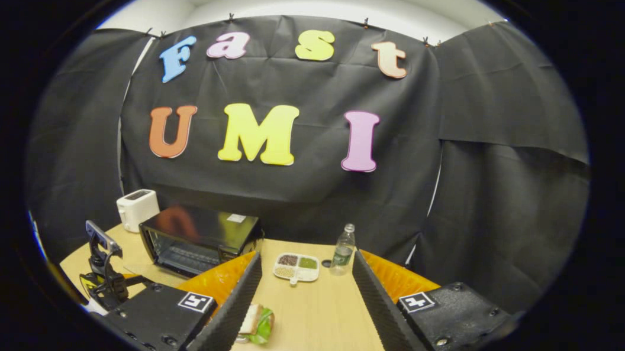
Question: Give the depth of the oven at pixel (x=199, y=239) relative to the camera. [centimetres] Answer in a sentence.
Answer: It's 39.6 cm away.

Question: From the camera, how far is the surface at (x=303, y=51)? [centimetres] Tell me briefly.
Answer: Around 73.0 cm.

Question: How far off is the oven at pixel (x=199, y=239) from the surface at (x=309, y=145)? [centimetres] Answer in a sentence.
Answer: They're about 58.8 cm apart.

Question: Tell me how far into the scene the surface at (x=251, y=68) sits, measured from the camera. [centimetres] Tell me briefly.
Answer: About 73.3 cm from the camera.

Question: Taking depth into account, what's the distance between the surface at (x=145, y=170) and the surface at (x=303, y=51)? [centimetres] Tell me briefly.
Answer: About 110.9 cm apart.

